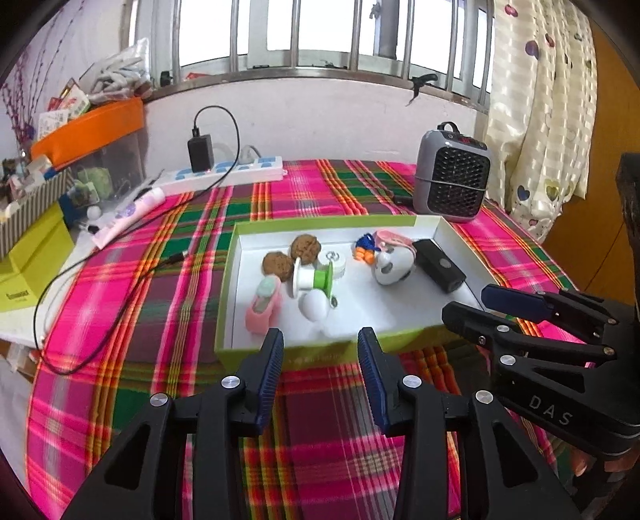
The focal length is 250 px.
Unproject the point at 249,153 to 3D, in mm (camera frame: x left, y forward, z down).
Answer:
(134, 413, -224)

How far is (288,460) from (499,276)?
0.295m

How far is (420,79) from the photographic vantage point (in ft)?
1.465

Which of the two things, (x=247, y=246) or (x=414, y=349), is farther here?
(x=247, y=246)

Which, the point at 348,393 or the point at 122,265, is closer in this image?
the point at 348,393

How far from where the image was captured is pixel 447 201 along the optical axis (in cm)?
30.3

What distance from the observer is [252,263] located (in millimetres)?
245

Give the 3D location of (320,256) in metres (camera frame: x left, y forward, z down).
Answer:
(0.000, 0.228, -0.014)

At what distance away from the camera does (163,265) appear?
237 millimetres

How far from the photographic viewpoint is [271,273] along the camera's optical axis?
0.216 meters

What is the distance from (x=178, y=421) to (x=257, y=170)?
0.405 m

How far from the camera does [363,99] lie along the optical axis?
47.6 centimetres

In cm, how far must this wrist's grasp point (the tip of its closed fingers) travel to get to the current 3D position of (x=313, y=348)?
1.8

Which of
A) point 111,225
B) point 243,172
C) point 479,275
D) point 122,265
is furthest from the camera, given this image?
point 243,172

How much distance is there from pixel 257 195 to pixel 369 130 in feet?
1.172

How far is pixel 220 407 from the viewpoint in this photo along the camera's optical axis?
0.063 m

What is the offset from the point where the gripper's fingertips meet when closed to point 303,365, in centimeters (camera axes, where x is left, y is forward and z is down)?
(1.1, 2.9, 2.9)

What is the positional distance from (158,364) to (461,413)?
0.662 feet

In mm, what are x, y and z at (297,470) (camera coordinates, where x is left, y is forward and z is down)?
(14, 113, 120)

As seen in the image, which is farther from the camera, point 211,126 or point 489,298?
point 211,126

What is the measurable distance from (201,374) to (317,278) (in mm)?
118

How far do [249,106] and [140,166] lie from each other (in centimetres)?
29.5

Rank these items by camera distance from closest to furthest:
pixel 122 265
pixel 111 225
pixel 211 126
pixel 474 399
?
pixel 474 399
pixel 122 265
pixel 111 225
pixel 211 126

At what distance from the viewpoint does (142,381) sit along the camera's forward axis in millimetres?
143

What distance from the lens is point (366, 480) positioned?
10.8 centimetres

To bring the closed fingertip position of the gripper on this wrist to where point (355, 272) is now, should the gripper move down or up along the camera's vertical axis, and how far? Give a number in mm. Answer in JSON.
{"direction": "up", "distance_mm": 35}

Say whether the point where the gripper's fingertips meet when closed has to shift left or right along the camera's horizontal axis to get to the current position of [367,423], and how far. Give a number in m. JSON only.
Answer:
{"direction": "right", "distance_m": 0.031}
